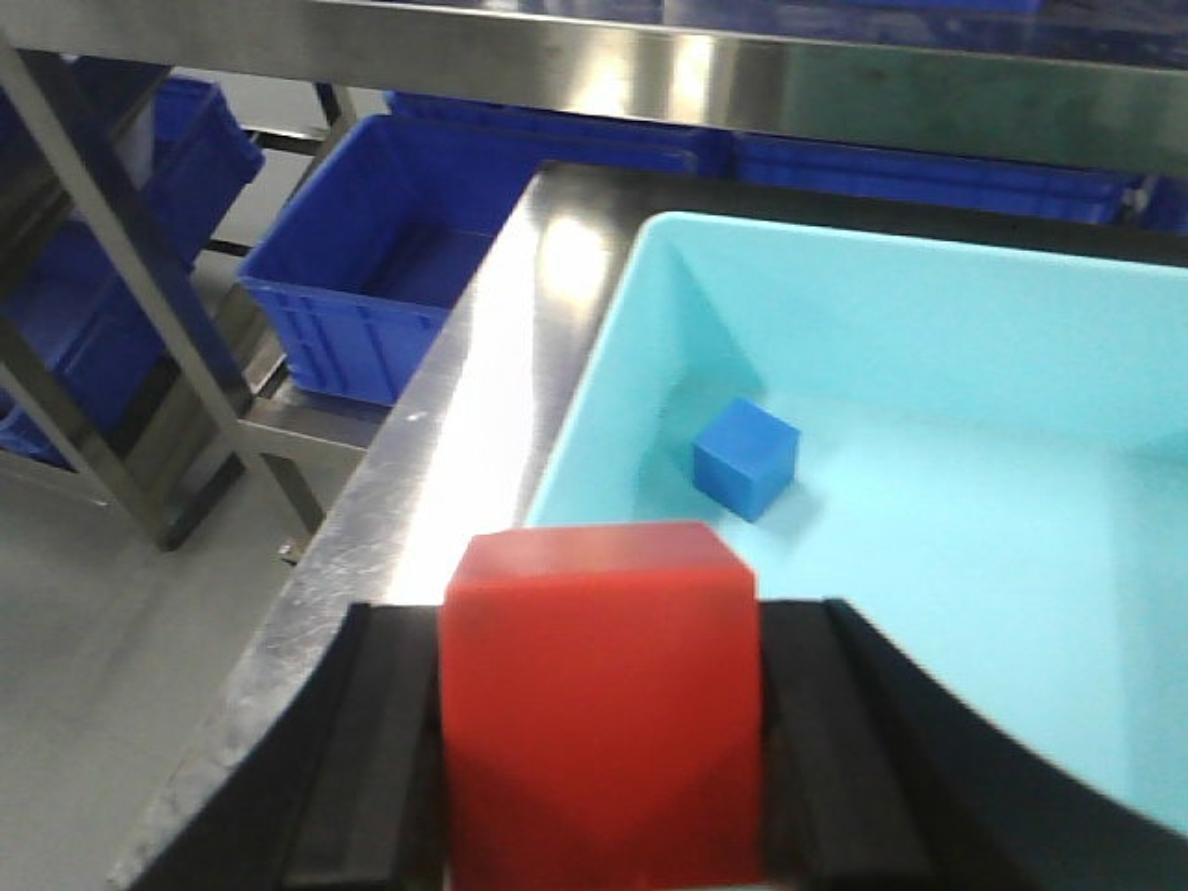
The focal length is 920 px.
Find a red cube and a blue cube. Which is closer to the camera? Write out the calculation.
Red cube: pixel (606, 724), depth ≈ 9.7 cm
Blue cube: pixel (747, 457), depth ≈ 39.1 cm
Depths: 9.7 < 39.1
Answer: red cube
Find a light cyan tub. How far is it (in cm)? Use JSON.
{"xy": [613, 351], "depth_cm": 37.1}
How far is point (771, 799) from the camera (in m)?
0.09
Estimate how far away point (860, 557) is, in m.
0.39
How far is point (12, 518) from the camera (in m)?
1.46
